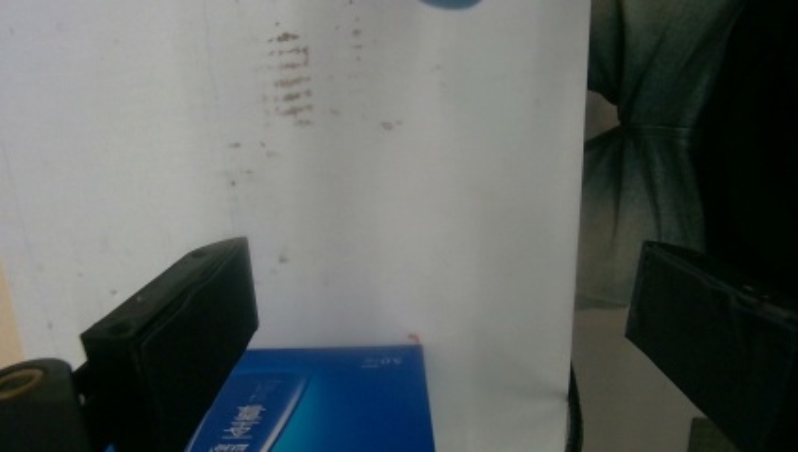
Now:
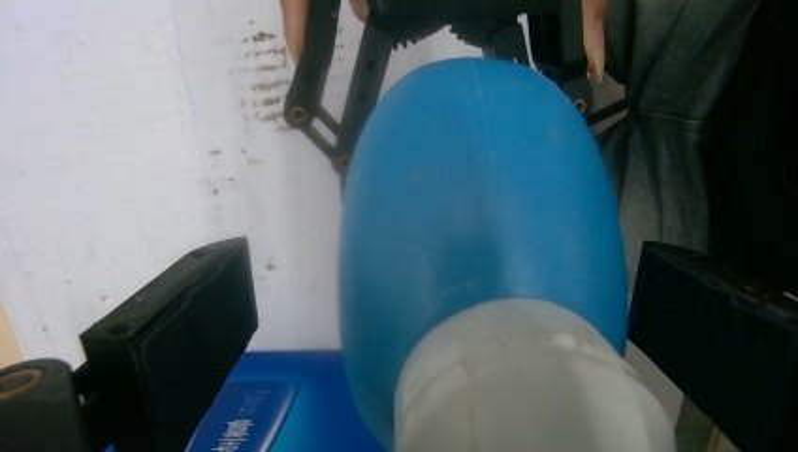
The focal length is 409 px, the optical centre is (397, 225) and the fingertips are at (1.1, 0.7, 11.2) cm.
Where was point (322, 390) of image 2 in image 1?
[334, 381]
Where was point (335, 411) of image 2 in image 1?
[349, 398]
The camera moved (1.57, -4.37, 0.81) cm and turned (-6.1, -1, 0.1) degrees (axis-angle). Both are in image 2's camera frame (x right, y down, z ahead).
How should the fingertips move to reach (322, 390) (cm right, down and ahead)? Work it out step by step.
Match in image 1: (334, 381)
Lens distortion: small
Corrected for the turn = (334, 381) rotated by (6.1, 1, -0.1) degrees = (344, 333)
Parallax in y = 333 - 390 = -57 px
Pixels from centre = 333 - 225 = 108 px
Depth = (focal length * move down - pixels from centre * move ahead) / parallax = (409 * (-4.37) - 108 * 0.81) / (-57) = (-1787.33 - 87.48) / (-57) = -1874.81 / (-57) = 32.9 cm
Right of the camera = (x - centre x) * depth / focal length = (322 - 397) * 32.9 / 409 = -6.0 cm
Down from the camera = (y - centre y) * depth / focal length = (390 - 225) * 32.9 / 409 = 13.3 cm
Offset = (right, down, depth) - fingertips = (-6.0, 13.3, 32.9) - (1.1, 0.7, 11.2) = (-7.1, 12.6, 21.7) cm
If I closed now, would that point be between the fingertips? no
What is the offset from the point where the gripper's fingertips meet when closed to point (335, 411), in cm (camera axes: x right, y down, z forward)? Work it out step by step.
Match in image 1: (349, 398)
Lens distortion: small
Corrected for the turn = (349, 398) rotated by (6.1, 1, -0.1) degrees = (358, 349)
Parallax in y = 349 - 411 = -62 px
Pixels from centre = 349 - 225 = 124 px
Depth = (focal length * move down - pixels from centre * move ahead) / parallax = (409 * (-4.37) - 124 * 0.81) / (-62) = (-1787.33 - 100.44) / (-62) = -1887.77 / (-62) = 30.4 cm
Right of the camera = (x - centre x) * depth / focal length = (335 - 397) * 30.4 / 409 = -4.6 cm
Down from the camera = (y - centre y) * depth / focal length = (411 - 225) * 30.4 / 409 = 13.8 cm
Offset = (right, down, depth) - fingertips = (-4.6, 13.8, 30.4) - (1.1, 0.7, 11.2) = (-5.7, 13.1, 19.2) cm
If I closed now, would that point be between the fingertips? no
